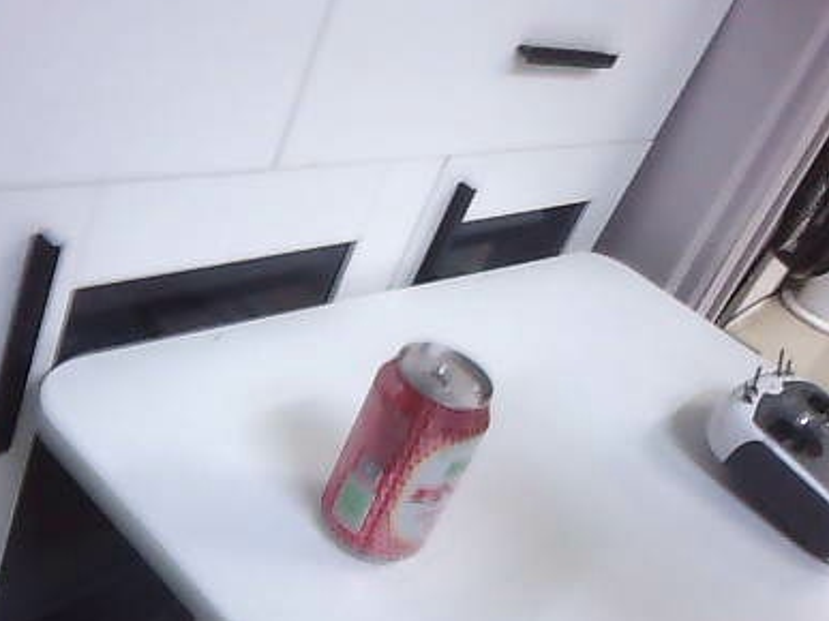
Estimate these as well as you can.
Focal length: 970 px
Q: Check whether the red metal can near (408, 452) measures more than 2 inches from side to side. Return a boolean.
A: true
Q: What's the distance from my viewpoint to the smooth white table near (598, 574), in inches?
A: It's about 23.5 inches away.
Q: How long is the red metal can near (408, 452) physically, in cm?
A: My estimate is 12.4 centimeters.
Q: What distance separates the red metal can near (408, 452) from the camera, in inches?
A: 19.2 inches or so.
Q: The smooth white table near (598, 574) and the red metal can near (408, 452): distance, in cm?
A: Around 18.2 centimeters.
